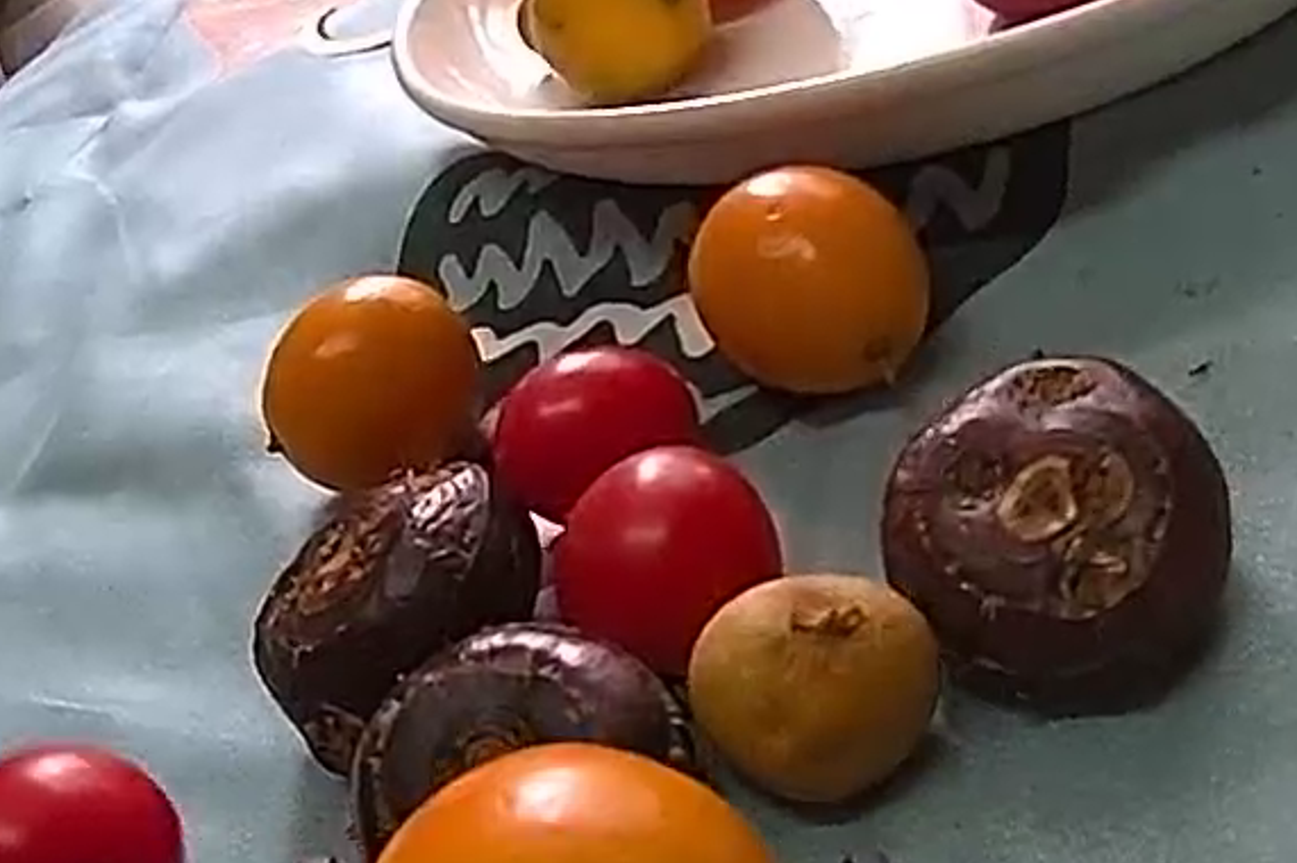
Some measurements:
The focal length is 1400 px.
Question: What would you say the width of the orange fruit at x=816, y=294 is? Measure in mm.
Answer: 37 mm

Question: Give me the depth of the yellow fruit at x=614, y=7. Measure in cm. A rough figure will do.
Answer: 28 cm

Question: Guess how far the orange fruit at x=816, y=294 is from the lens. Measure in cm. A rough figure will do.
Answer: 20 cm

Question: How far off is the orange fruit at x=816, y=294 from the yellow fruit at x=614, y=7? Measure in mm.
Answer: 112 mm

